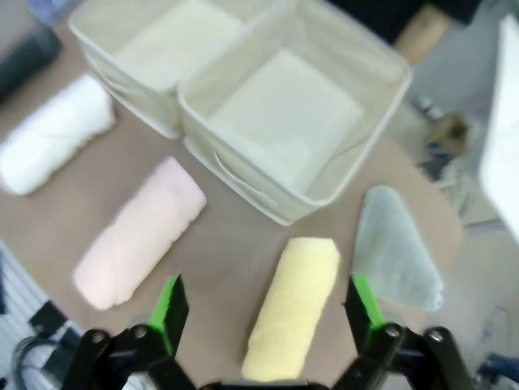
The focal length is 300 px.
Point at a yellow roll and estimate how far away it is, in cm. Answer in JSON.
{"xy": [294, 309], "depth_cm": 36.6}
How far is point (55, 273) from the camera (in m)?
0.375
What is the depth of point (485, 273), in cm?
162.3
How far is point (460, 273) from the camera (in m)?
1.569
